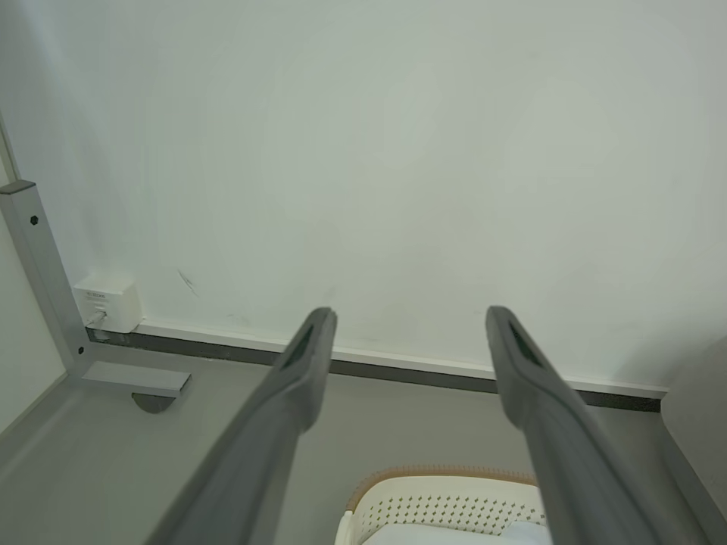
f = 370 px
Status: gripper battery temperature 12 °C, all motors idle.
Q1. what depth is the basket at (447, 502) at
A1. 46.1 cm

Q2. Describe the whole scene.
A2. Two gray gripper fingers reach into view in front of a plain white wall and a gray floor. A cream perforated basket with a tan rim sits at the bottom, and a gray metal leg and a small white box are on the left. A rounded pale object is partly visible at the right edge.

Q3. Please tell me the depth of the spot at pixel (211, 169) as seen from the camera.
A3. 60.6 cm

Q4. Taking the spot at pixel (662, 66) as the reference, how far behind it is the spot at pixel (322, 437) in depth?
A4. 18.3 cm

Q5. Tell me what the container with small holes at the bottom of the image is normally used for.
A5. It is normally used for holding or carrying household items such as laundry.

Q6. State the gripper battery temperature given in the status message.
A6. 12 °C

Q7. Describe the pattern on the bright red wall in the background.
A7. The wall is not red; it is plain white with a few faint marks.

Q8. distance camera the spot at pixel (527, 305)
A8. 65.5 cm

